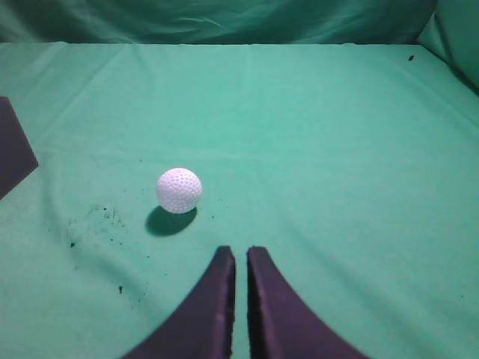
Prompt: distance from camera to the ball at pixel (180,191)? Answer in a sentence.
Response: The camera is separated from the ball at pixel (180,191) by 305 mm.

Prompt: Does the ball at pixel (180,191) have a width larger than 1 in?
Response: Yes.

